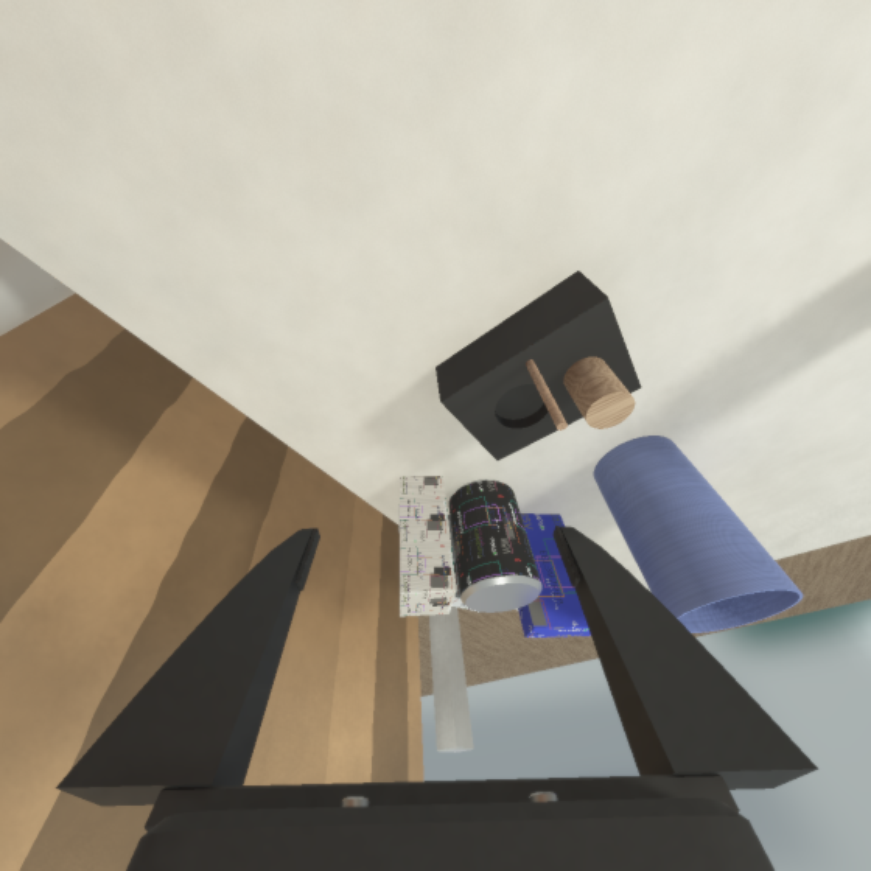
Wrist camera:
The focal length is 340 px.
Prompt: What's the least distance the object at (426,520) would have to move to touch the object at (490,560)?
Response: 0.4in.

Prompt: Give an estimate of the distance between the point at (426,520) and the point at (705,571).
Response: 8.4in.

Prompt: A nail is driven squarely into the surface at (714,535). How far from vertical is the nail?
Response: 89°.

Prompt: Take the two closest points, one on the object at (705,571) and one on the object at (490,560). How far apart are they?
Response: 3.4in.

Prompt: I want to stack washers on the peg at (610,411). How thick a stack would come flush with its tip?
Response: 1.5in.

